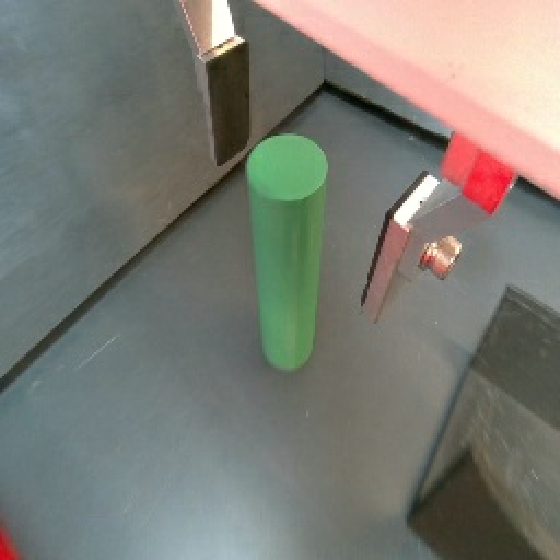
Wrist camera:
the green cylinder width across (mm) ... 29
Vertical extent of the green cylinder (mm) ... 100
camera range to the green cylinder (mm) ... 135
